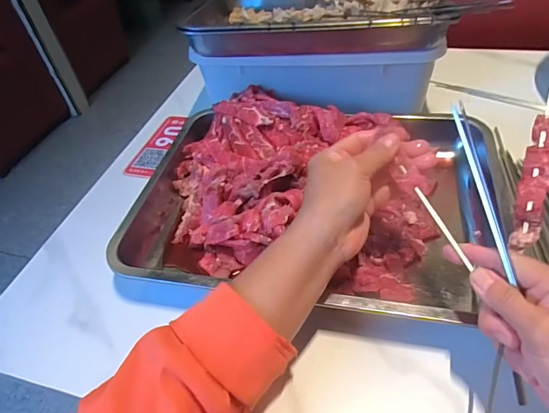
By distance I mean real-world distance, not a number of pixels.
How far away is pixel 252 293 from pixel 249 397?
73 mm

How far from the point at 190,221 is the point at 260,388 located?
0.228 metres

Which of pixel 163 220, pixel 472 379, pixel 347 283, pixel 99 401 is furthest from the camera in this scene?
pixel 163 220

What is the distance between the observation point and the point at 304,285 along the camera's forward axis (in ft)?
0.988

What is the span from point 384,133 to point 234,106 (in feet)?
0.800

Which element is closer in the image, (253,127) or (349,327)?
(349,327)

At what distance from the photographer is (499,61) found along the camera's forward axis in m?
0.682

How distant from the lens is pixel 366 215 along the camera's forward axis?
34.5 cm

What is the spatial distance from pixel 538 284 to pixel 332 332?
0.172m

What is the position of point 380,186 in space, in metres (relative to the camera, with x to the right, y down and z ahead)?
(0.093, -0.017, 0.349)

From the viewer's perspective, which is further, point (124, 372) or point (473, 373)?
point (473, 373)

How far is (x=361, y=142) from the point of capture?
0.354m

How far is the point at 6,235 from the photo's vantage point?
1.519m

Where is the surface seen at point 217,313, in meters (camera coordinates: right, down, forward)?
(-0.042, 0.078, 0.289)

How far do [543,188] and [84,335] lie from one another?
0.427 metres

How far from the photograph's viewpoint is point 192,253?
0.451 metres

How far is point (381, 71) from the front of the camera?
0.501 meters

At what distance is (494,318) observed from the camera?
0.897 ft

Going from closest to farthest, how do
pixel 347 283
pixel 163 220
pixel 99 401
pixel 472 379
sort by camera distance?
pixel 99 401, pixel 472 379, pixel 347 283, pixel 163 220

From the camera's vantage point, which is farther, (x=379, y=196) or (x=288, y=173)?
(x=288, y=173)

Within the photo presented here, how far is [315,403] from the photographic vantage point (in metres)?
0.328

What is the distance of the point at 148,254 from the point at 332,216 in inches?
8.97

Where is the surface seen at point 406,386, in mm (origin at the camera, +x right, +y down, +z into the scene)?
(109, 149, 327)
